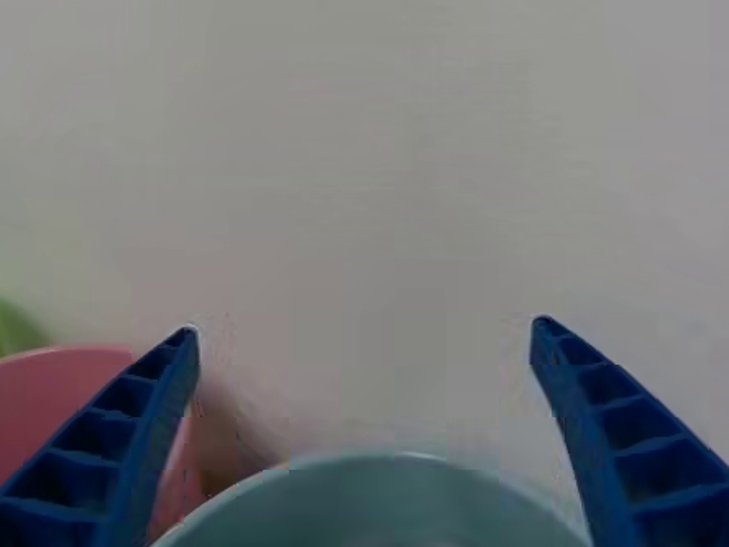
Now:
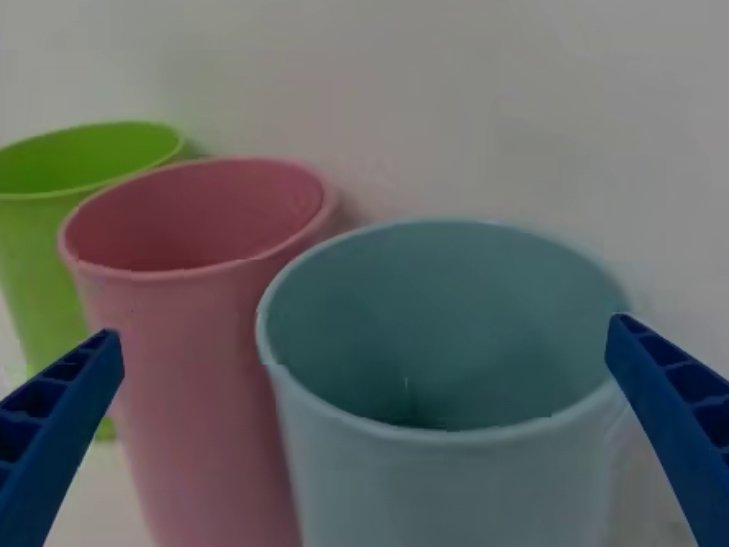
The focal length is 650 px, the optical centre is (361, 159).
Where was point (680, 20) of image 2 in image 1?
[658, 174]
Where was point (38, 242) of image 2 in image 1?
out of view
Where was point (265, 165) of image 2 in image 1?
[96, 357]
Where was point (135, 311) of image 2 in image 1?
out of view
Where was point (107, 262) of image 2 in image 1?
out of view
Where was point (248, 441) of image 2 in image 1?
out of view
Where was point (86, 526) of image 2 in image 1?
out of view
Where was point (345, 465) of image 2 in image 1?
out of view
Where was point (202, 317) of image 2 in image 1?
out of view
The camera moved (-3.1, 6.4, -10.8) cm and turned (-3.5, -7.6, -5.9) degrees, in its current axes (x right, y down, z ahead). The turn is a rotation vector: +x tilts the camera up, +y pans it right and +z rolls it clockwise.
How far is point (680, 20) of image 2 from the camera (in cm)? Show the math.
Same point in image 1: (658, 174)
Lens distortion: small
Without the rotation = (658, 174) rotated by (3.5, 7.6, 5.9) degrees = (768, 171)
Parallax in y = 171 - 20 = 151 px
Pixels from centre = 171 - 159 = 12 px
Depth = (focal length * move down - pixels from centre * move ahead) / parallax = (650 * 6.4 - 12 * (-10.8)) / 151 = (4160 - (-129.6)) / 151 = 4289.6 / 151 = 28.4 cm
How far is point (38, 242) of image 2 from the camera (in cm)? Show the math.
Same point in image 1: out of view, so can't triangulate
Depth by eye: about 44.6 cm
